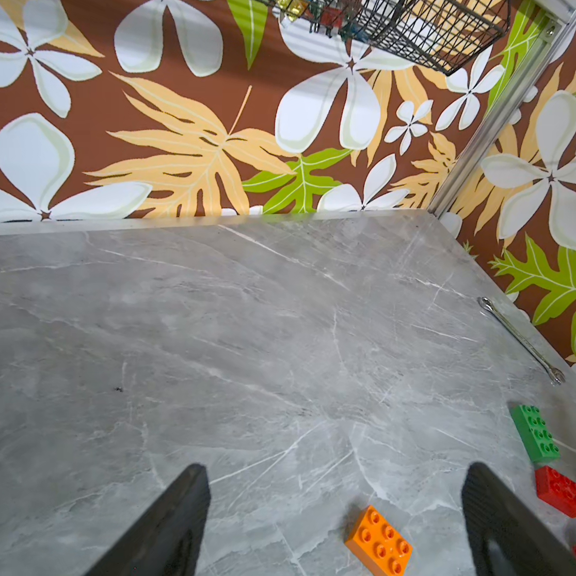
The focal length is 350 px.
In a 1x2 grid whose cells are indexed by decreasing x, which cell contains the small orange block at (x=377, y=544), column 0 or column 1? column 0
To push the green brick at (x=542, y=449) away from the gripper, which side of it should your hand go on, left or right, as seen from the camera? left
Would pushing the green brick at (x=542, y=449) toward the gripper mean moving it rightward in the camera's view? no
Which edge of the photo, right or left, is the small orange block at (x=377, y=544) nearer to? right
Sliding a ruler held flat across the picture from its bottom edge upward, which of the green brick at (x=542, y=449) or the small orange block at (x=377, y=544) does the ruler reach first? the small orange block
